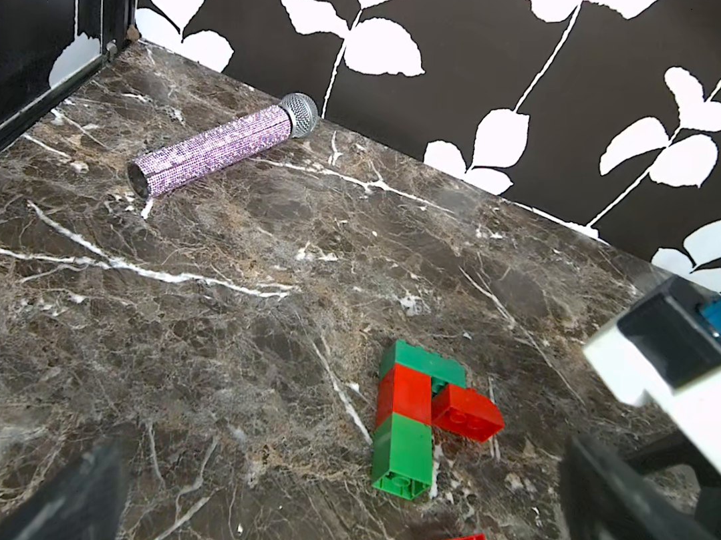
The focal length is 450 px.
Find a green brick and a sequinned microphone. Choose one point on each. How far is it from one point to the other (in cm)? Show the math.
Green brick: at (401, 439), depth ≈ 31.3 cm
Sequinned microphone: at (170, 167), depth ≈ 40.7 cm
Gap across the image ≈ 26.9 cm
Depth gap = 40.7 - 31.3 = 9.4 cm
Straight-line distance = sqrt(gap across the image^2 + depth gap^2) = sqrt(26.9^2 + 9.4^2) = 28.5 cm
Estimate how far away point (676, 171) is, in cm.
61.7
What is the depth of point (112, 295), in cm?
34.2
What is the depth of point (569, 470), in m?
0.094
